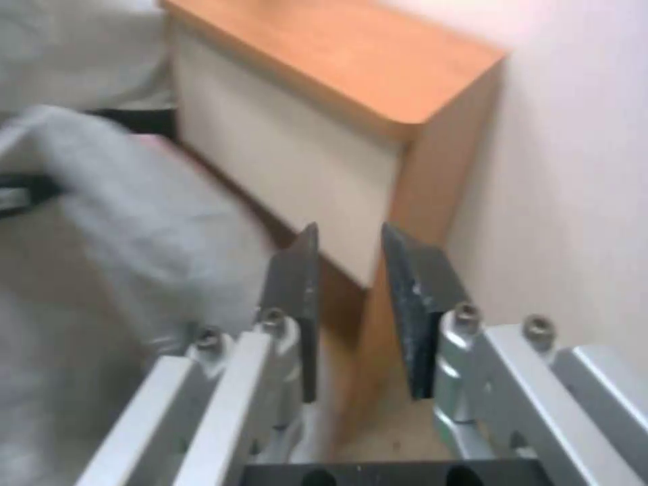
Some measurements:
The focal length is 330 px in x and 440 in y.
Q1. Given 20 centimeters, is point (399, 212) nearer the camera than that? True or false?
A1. False

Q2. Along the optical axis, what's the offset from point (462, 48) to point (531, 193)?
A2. Approx. 8.1 centimeters

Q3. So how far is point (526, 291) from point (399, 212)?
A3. Approx. 42.3 centimeters

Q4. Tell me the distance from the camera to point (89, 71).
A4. Approx. 46.6 centimeters

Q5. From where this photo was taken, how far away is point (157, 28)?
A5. Approx. 49.9 centimeters

